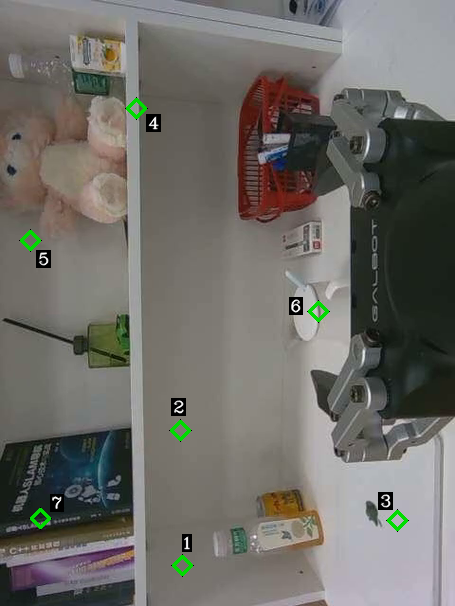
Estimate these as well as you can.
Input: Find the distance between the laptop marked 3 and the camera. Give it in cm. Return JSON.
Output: {"answer_cm": 48.2}
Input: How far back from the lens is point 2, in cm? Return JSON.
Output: {"answer_cm": 85.3}
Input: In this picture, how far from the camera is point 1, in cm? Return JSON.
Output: {"answer_cm": 75.4}
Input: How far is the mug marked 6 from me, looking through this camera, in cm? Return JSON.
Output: {"answer_cm": 51.0}
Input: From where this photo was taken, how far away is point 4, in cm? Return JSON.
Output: {"answer_cm": 52.2}
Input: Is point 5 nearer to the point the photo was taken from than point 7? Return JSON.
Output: {"answer": false}
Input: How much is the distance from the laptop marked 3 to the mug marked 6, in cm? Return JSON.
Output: {"answer_cm": 28.8}
